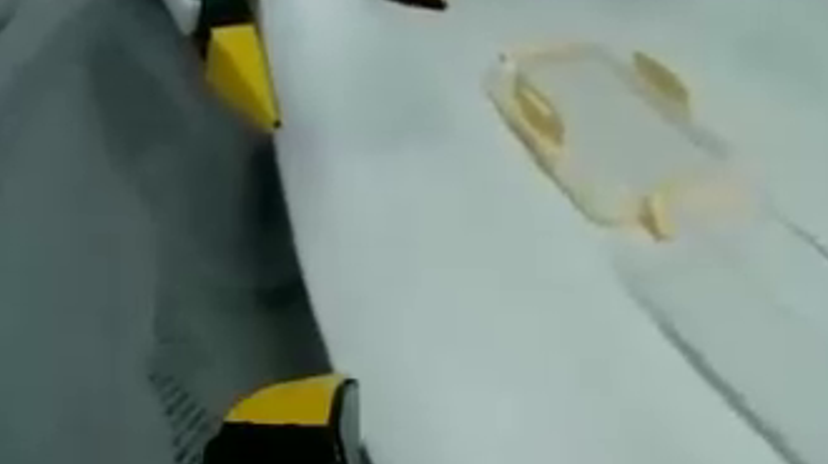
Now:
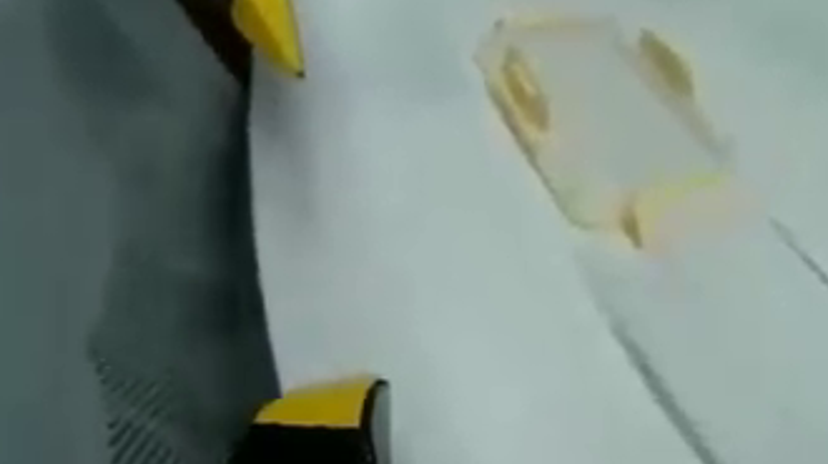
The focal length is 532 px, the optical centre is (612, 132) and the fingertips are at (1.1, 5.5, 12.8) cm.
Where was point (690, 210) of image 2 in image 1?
[700, 204]
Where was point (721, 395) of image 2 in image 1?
[754, 360]
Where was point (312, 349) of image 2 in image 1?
[365, 356]
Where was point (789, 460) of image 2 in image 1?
out of view
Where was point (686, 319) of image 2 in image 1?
[710, 297]
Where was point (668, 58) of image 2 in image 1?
[663, 76]
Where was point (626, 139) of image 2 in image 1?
[633, 147]
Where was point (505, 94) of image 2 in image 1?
[519, 116]
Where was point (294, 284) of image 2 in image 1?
[341, 298]
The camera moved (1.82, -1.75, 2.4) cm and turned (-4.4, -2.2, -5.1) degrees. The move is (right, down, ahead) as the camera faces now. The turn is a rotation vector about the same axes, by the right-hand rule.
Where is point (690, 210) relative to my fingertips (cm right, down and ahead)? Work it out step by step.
Same point in image 1: (700, 204)
Lens distortion: small
Corrected for the turn = (700, 204) rotated by (4.4, 2.2, 5.1) degrees = (715, 172)
Disparity in y = 172 - 210 = -38 px
Pixels from centre = 172 - 132 = 40 px
Depth = (focal length × move down - pixels from centre × move ahead) / disparity = (532 × (-1.75) - 40 × 2.4) / (-38) = (-931 - 96) / (-38) = -1027 / (-38) = 27.0 cm
Right of the camera = (x - centre x) × depth / focal length = (690 - 612) × 27.0 / 532 = 4.0 cm
Down from the camera = (y - centre y) × depth / focal length = (210 - 132) × 27.0 / 532 = 4.0 cm
Offset = (right, down, depth) - fingertips = (4.0, 4.0, 27.0) - (1.1, 5.5, 12.8) = (2.9, -1.5, 14.2) cm
Between the fingers? no
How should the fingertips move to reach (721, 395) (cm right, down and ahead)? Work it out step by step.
Same point in image 1: (754, 360)
Lens distortion: significant, but it mostly cancels in the depth
Corrected for the turn = (754, 360) rotated by (4.4, 2.2, 5.1) degrees = (753, 327)
Disparity in y = 327 - 395 = -68 px
Pixels from centre = 327 - 132 = 195 px
Depth = (focal length × move down - pixels from centre × move ahead) / disparity = (532 × (-1.75) - 195 × 2.4) / (-68) = (-931 - 468) / (-68) = -1399 / (-68) = 20.6 cm
Right of the camera ≈ 4.7 cm
Down from the camera ≈ 11.4 cm
Offset = (right, down, depth) - fingertips = (4.7, 11.4, 20.6) - (1.1, 5.5, 12.8) = (3.6, 5.9, 7.8) cm
Between the fingers? no
